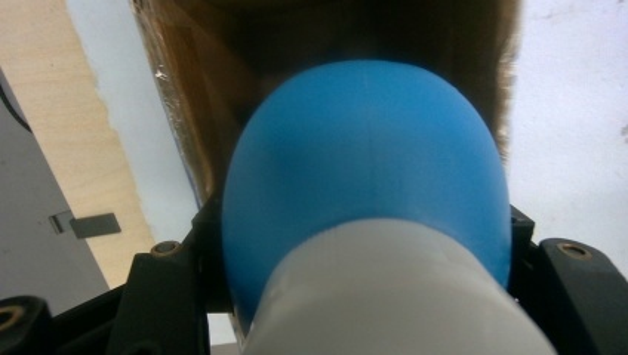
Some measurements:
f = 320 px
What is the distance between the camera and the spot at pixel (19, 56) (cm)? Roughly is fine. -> It's roughly 25 cm from the lens.
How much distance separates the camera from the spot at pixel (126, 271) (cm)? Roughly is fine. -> About 33 cm.
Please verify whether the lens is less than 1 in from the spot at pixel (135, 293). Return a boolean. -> false
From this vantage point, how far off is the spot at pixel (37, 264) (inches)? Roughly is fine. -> It's about 44 in away.
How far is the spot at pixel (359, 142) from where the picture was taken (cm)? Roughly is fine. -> Around 8 cm.
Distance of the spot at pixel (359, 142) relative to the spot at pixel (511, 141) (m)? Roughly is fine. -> Around 0.24 m.
